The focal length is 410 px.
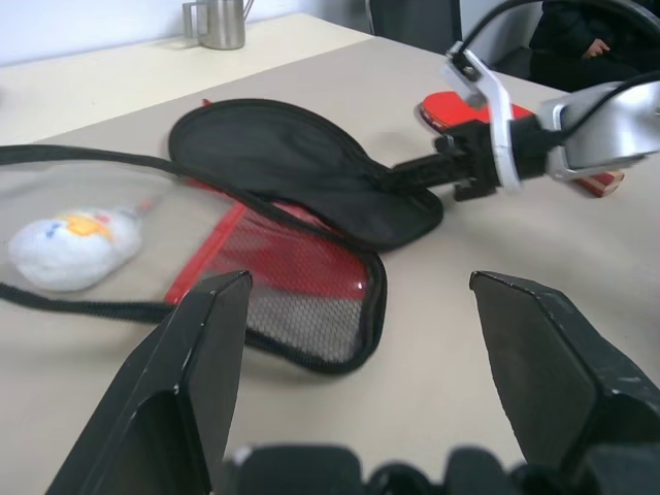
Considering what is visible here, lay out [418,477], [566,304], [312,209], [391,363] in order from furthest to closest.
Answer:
[312,209] → [391,363] → [566,304] → [418,477]

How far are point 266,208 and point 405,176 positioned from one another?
12.7 centimetres

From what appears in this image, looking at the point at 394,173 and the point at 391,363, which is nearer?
the point at 391,363

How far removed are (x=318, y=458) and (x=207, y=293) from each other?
0.04 m

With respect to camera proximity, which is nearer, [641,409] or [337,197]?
[641,409]

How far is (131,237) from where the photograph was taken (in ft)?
0.90

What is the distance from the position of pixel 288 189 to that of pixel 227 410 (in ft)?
0.97

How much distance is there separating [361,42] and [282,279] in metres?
0.65

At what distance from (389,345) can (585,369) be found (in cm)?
19.5

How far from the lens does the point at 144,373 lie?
61 millimetres

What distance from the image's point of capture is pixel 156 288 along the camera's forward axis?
0.27 metres

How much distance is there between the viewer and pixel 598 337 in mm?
67

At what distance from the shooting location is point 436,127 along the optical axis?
1.644 feet

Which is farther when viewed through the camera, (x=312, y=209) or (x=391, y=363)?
(x=312, y=209)

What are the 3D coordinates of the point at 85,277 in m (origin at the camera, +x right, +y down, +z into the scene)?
(-0.150, 0.016, 0.248)

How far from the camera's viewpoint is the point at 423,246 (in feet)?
1.09

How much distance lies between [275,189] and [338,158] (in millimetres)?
91

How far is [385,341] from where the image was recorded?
0.835 feet

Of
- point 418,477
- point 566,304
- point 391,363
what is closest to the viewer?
point 418,477

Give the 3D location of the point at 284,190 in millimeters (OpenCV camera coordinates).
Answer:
(-37, -55, 358)

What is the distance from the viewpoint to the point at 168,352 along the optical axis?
0.210ft

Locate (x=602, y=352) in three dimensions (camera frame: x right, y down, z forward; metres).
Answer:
(0.045, 0.016, 0.063)

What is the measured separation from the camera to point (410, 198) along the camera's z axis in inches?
14.59
